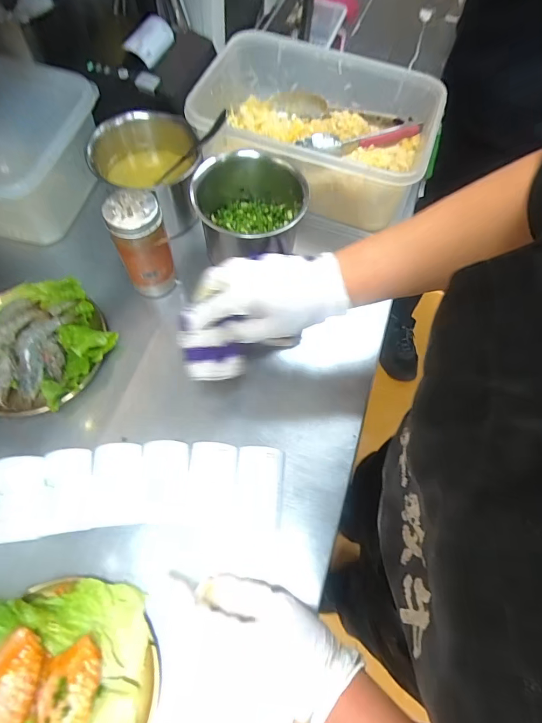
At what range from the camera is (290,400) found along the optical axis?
0.466m

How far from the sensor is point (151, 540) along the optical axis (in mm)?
387

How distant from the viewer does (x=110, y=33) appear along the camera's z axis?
690 mm

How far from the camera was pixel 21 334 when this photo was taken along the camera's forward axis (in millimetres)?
438

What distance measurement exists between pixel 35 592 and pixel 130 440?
0.154 m

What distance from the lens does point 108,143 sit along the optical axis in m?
0.487

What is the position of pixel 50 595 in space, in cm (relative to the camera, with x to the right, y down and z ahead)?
(-20.0, 21.2, 36.3)

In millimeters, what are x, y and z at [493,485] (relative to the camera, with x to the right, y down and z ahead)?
(85, 47, 153)

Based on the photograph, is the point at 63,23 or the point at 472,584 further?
the point at 63,23

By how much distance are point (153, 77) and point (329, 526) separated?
0.587 metres

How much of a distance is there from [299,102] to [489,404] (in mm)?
604

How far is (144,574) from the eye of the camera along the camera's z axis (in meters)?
0.380

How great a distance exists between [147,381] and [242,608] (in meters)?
0.255

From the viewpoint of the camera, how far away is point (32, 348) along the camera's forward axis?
0.438m

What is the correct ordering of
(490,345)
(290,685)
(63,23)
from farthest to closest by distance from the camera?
(63,23), (290,685), (490,345)

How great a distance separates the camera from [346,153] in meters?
0.532

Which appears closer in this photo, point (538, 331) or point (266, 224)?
point (538, 331)

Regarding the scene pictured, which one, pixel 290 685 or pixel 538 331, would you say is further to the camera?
pixel 290 685

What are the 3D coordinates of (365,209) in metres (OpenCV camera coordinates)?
(0.128, -0.206, 0.543)

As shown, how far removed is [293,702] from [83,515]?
0.242m

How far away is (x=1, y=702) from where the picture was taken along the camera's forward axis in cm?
31.2

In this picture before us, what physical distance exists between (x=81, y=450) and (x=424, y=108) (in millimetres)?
625

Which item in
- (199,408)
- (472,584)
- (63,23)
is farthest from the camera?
(63,23)
